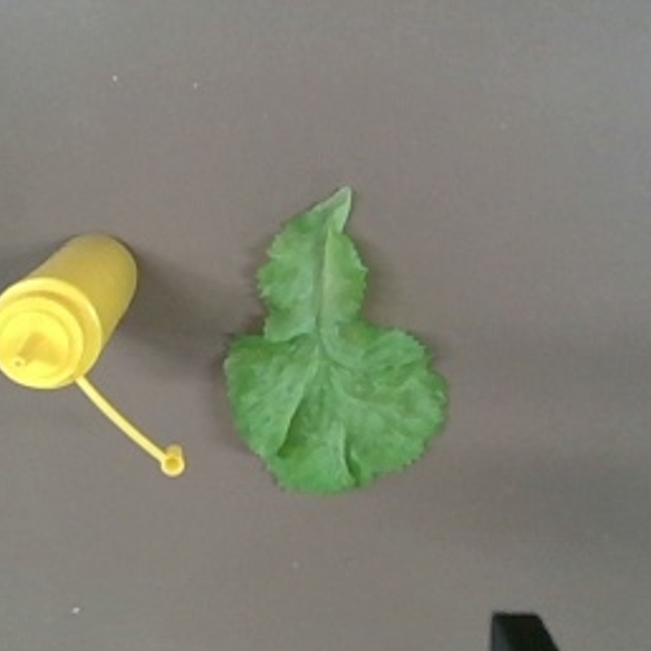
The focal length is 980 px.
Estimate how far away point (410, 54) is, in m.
0.516
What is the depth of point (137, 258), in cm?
54.0
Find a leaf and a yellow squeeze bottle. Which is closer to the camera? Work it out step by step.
Leaf: pixel (339, 394), depth ≈ 54.1 cm
Yellow squeeze bottle: pixel (54, 324), depth ≈ 39.3 cm
Compare the depths: 39.3 < 54.1
Answer: yellow squeeze bottle
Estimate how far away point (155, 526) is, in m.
0.572
